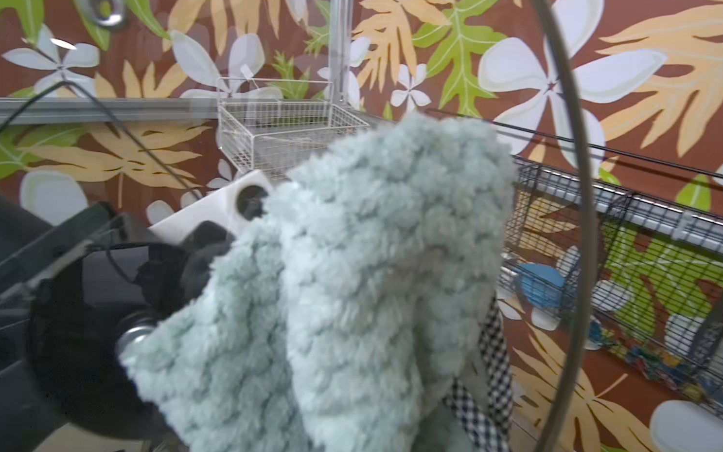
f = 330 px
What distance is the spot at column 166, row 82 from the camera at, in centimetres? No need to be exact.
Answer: 58
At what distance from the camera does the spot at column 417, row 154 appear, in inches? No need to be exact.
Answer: 3
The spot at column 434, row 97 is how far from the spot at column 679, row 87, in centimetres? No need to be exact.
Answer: 33
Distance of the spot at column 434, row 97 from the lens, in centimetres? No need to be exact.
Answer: 60
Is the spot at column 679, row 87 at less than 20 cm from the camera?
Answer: no
